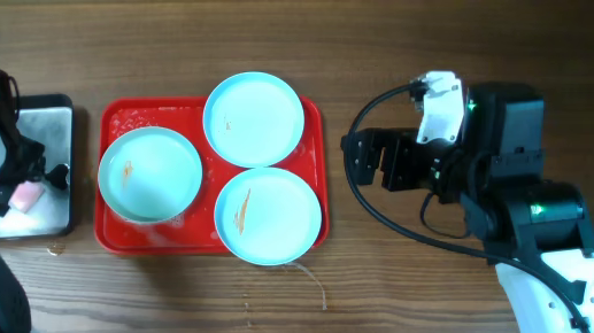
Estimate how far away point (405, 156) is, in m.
0.581
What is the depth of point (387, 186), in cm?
59.1
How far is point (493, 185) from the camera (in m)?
0.484
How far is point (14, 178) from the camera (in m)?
0.753
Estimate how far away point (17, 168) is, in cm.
73.0
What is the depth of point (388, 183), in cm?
58.8
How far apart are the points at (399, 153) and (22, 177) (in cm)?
53.0
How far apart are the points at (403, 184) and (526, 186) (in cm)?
15.3
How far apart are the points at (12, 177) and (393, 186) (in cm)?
51.7
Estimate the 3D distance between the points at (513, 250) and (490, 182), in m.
0.076
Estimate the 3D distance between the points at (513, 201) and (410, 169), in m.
0.156
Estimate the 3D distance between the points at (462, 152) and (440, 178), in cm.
3.5
